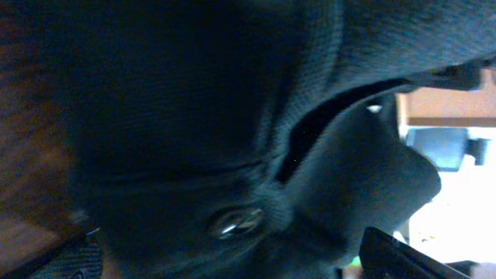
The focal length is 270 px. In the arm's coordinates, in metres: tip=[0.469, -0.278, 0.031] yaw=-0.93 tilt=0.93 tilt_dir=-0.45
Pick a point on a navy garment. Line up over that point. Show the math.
Navy garment: at (216, 89)
Going straight down, the gripper lands at: (229, 243)
Gap right in the image ≈ -0.022 m
Gap up in the image ≈ 0.050 m
Image right, in the arm's axes = (cos(yaw), sin(yaw)) = (cos(-0.93), sin(-0.93)) = (0.598, -0.802)
Image up, in the arm's axes = (-sin(yaw), cos(yaw)) = (0.802, 0.598)
Move = gap right × image right + gap up × image up = -0.022 × (0.598, -0.802) + 0.050 × (0.802, 0.598) = (0.027, 0.048) m
Target = tip + move = (0.469, -0.278) + (0.027, 0.048) = (0.496, -0.230) m
Length of the move = √(0.027² + 0.048²) = 0.055 m
Lined up before moving (within 0.02 m)? 0.055 ≥ 0.02, so no
